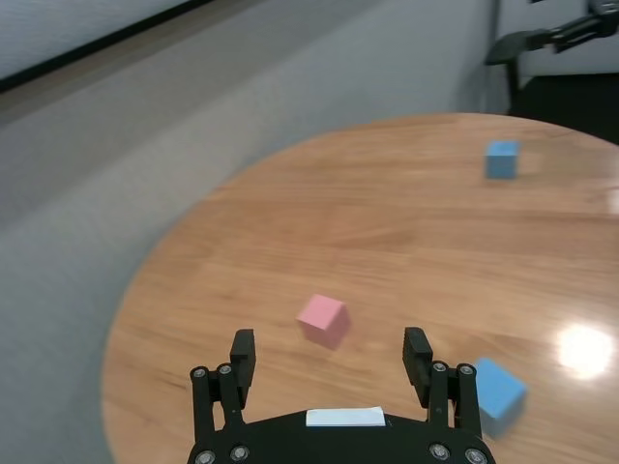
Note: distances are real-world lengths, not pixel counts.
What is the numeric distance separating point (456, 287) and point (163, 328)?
297mm

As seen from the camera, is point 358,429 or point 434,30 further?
point 434,30

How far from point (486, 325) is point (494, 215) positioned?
137 millimetres

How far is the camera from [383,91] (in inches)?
35.29

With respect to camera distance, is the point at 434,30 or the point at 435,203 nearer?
the point at 435,203

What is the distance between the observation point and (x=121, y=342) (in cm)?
40.5

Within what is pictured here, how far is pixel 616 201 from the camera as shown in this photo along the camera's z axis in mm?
352

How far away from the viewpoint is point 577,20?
0.362 meters

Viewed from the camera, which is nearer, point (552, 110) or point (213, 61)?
point (213, 61)

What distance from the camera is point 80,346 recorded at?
20.31 inches

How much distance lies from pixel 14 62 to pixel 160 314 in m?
0.297

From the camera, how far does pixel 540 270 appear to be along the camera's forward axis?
1.054ft

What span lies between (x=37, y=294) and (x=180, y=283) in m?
0.181

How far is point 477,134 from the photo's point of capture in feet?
1.667

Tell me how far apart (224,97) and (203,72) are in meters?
0.049

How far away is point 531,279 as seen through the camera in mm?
317

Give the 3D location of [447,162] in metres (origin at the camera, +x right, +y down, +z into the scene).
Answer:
(0.180, -0.092, 0.479)

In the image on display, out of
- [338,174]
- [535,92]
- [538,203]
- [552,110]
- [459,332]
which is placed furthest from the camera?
[535,92]

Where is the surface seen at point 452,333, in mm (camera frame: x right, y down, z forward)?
(117, 78, 302)

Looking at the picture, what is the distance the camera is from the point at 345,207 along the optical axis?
0.473 metres

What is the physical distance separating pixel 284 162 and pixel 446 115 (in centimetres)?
25.8

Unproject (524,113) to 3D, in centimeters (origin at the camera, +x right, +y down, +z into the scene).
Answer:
(65.6, -36.6, 112.3)

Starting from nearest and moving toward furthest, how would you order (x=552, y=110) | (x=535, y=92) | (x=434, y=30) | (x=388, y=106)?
(x=388, y=106)
(x=434, y=30)
(x=552, y=110)
(x=535, y=92)
